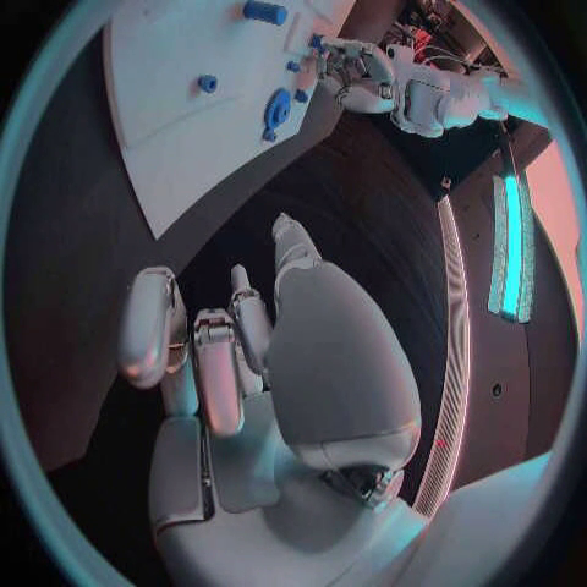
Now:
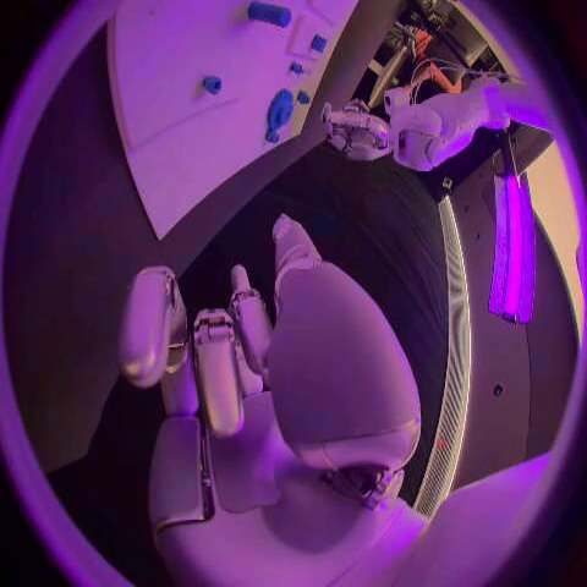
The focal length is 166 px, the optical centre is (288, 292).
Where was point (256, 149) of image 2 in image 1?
[253, 148]
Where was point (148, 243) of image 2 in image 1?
[145, 243]
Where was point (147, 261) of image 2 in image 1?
[145, 260]
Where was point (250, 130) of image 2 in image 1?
[247, 129]
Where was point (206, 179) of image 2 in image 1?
[203, 178]
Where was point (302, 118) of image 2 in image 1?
[300, 116]
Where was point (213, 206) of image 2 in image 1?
[211, 205]
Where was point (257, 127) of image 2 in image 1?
[254, 126]
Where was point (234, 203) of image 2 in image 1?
[232, 203]
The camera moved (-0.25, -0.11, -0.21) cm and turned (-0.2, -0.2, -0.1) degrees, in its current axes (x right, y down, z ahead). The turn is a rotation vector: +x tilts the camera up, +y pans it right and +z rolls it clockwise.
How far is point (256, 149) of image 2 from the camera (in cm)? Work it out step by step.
In image 1: (253, 148)
Lens distortion: too large to triangulate
Depth by eye ≈ 25.6 cm
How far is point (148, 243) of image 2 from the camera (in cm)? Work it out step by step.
In image 1: (145, 243)
Lens distortion: too large to triangulate
Depth by eye ≈ 16.4 cm
